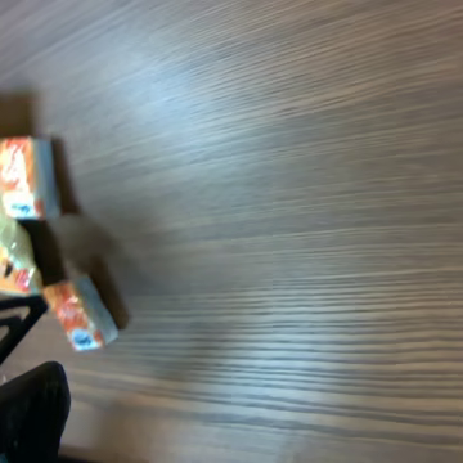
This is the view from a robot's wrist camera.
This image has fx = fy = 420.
How far forward is the snack bag at x=19, y=154, measured from the fingertips along where the gripper points? -> Around 11.5 in to go.
Where is the snack bag at x=19, y=154 left-right relative to the gripper fingers, and how far? -> Should be 8.8 in to the left.
